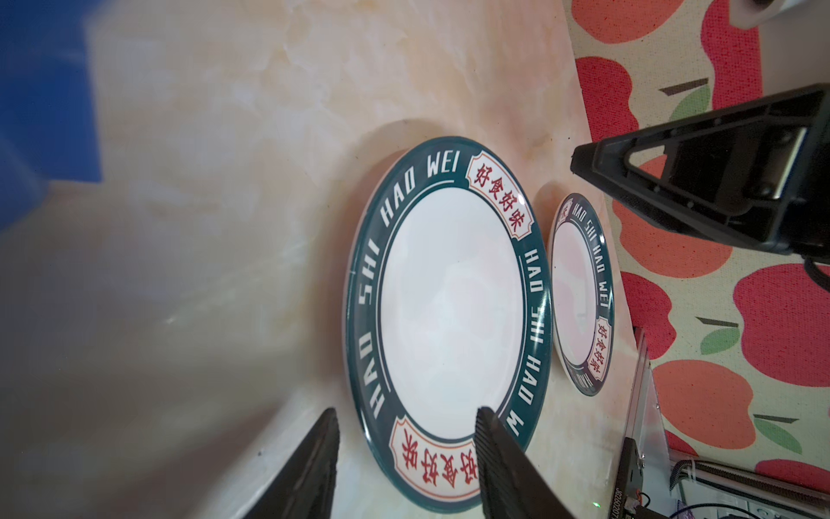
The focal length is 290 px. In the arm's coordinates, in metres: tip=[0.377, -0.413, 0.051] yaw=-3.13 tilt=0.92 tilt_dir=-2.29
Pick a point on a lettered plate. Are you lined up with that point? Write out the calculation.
Lettered plate: pixel (580, 267)
Going straight down, the gripper lands at: (369, 405)
Error right in the image ≈ 0.282 m
Error up in the image ≈ 0.073 m
Image right, in the arm's axes = (cos(yaw), sin(yaw)) = (cos(-3.13), sin(-3.13)) = (-1.000, -0.012)
Image up, in the arm's axes = (-sin(yaw), cos(yaw)) = (0.012, -1.000)
Move = error right × image right + error up × image up = 0.282 × (-1.000, -0.012) + 0.073 × (0.012, -1.000) = (-0.281, -0.076) m
Goal = tip + move = (0.377, -0.413) + (-0.281, -0.076) = (0.096, -0.489) m
Length of the move = √((-0.281)² + (-0.076)²) = 0.291 m
Lined up (within 0.02 m)? 0.291 ≥ 0.02, so no
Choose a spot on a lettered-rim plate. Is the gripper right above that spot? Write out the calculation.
Lettered-rim plate: pixel (422, 474)
Going straight down, the gripper lands at: (369, 405)
Error right in the image ≈ 0.032 m
Error up in the image ≈ -0.034 m
Image right, in the arm's axes = (cos(yaw), sin(yaw)) = (cos(-3.13), sin(-3.13)) = (-1.000, -0.012)
Image up, in the arm's axes = (-sin(yaw), cos(yaw)) = (0.012, -1.000)
Move = error right × image right + error up × image up = 0.032 × (-1.000, -0.012) + (-0.034) × (0.012, -1.000) = (-0.032, 0.034) m
Goal = tip + move = (0.377, -0.413) + (-0.032, 0.034) = (0.345, -0.379) m
Length of the move = √((-0.032)² + 0.034²) = 0.047 m
Lined up (within 0.02 m)? 0.047 ≥ 0.02, so no
